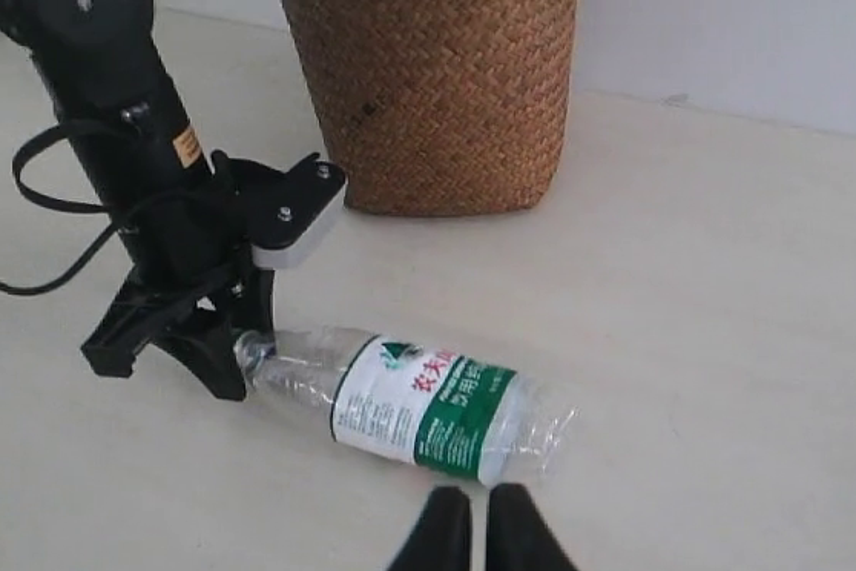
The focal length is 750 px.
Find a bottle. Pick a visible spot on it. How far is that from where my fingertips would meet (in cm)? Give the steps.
Where the fingertips would meet: at (480, 538), depth ≈ 12.0 cm
Bottle: at (457, 415), depth ≈ 40.5 cm
Forward = object depth − fingertip depth = 40.5 − 12.0 = 28.5 cm
Right of the fingertips ≈ -1.3 cm
Down from the fingertips ≈ 1.0 cm
Distance = √(forward² + right² + down²) = √(28.5² + (-1.3)² + 1.0²) = 28.5 cm
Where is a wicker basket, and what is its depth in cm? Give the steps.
Location: (441, 95)
Edges: (316, 108), (566, 108)
Span in pixels = 566 − 316 = 250 px
Physical span ≈ 18.6 cm
Depth = focal length × physical span ÷ span in pixels = 750 × 18.6 ÷ 250 = 55.8 cm
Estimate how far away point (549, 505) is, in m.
0.409
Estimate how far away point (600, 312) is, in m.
0.512
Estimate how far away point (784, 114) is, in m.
0.646
